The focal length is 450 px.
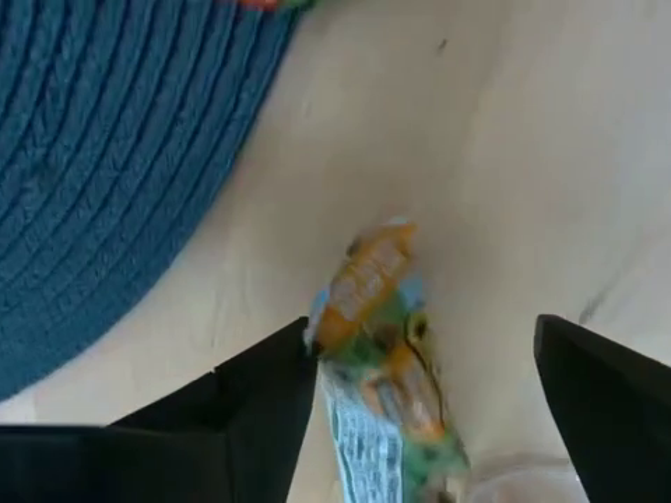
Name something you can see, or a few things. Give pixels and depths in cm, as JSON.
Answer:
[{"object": "green-and-orange granola bar", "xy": [376, 354], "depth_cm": 10.6}]

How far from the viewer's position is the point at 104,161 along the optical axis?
0.104 m

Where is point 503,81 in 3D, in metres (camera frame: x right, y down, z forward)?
(0.038, -0.038, 0.098)

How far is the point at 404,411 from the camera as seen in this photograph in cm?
11.1

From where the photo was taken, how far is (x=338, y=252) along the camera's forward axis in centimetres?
11.6

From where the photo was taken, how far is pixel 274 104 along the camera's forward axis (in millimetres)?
101

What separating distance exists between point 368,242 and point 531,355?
62 millimetres

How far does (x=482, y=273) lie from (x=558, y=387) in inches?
1.48

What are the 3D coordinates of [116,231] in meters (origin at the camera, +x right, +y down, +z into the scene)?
(-0.052, -0.005, 0.111)

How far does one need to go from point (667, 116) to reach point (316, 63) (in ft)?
0.270

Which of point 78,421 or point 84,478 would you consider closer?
point 84,478

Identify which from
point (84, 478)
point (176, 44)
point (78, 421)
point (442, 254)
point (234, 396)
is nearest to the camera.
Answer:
point (84, 478)

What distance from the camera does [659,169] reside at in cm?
10.5

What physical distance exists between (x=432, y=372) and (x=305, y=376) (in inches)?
1.49

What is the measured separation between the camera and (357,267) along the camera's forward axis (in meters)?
0.105

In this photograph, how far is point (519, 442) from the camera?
0.468 ft

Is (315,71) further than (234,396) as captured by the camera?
Yes

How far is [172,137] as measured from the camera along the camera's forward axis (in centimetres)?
10.2
